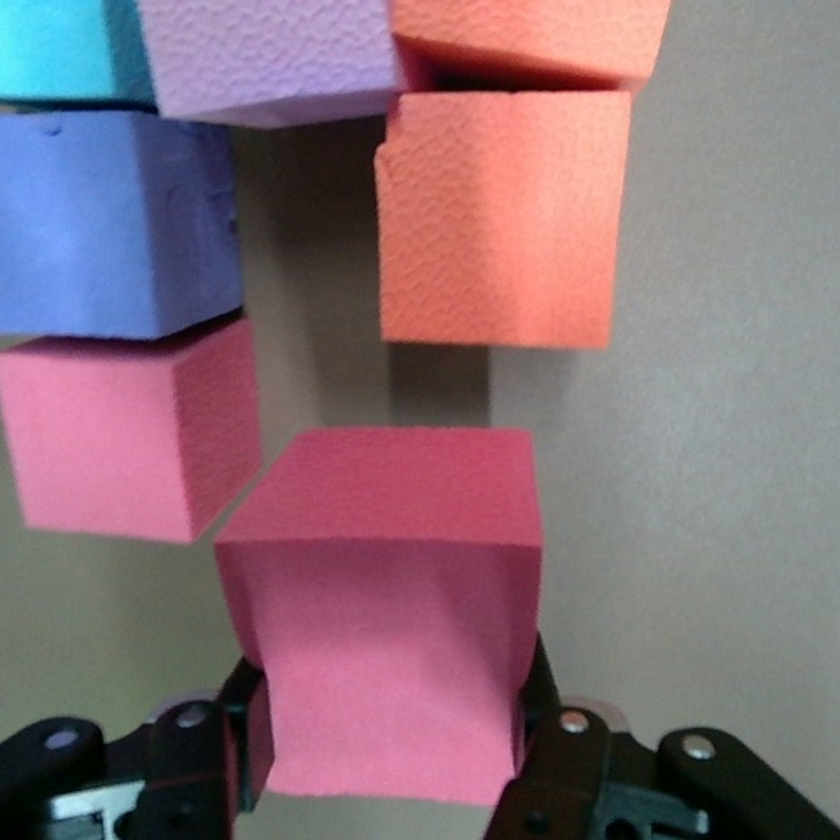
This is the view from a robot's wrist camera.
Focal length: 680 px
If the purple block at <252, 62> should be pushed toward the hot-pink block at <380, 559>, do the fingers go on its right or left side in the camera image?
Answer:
left
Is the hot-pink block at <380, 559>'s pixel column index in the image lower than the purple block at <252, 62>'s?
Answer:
no
